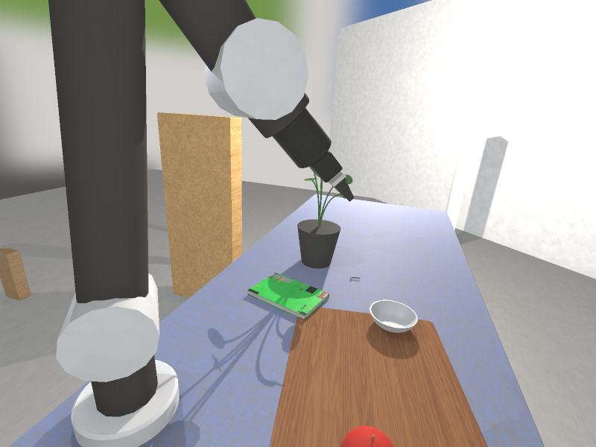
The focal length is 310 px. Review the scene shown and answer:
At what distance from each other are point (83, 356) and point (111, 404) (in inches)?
4.21

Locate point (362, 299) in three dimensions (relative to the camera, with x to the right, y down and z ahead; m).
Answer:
(0.165, 0.193, 0.799)

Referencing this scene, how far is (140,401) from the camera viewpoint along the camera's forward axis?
43.9cm

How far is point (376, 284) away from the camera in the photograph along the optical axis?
0.870 meters

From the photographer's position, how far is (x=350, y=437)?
0.392m

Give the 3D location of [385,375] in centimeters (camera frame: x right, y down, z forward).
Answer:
(15.8, 27.6, 56.5)

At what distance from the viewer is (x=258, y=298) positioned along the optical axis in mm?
773

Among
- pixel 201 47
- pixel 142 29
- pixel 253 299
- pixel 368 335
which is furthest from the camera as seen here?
pixel 253 299

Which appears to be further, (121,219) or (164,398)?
(164,398)

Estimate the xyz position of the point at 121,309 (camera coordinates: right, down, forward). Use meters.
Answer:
(-0.205, 0.100, 0.363)

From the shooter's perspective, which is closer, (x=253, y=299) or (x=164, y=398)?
(x=164, y=398)

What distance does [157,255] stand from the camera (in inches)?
103.41

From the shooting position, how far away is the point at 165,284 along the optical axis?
86.68 inches

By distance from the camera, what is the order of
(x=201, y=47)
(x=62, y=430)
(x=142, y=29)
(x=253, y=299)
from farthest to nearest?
(x=253, y=299), (x=62, y=430), (x=201, y=47), (x=142, y=29)

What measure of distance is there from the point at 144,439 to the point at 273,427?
0.177 m

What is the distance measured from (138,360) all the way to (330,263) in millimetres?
649

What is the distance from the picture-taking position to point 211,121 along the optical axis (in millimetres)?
1628

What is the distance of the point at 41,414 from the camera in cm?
125.4

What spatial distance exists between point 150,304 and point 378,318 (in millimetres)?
501

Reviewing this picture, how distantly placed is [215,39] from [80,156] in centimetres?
19.0

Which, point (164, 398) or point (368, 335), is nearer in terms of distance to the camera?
point (164, 398)

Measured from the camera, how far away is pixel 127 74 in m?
0.312

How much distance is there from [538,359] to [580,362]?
9.03 inches
